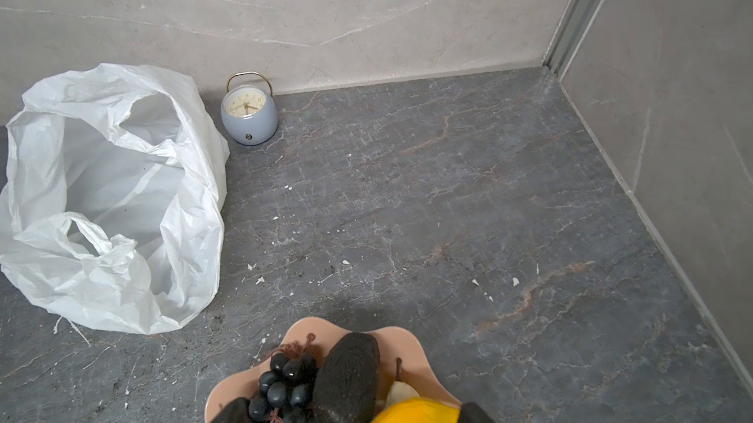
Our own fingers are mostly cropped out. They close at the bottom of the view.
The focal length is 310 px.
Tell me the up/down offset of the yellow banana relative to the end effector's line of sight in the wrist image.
118 mm down
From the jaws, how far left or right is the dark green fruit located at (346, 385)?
4 mm left
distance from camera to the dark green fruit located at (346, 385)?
233 mm
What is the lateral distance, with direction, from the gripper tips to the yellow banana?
49 mm right
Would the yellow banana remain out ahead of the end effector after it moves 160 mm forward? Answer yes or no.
No
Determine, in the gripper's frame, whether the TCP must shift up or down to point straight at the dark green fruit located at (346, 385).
Down
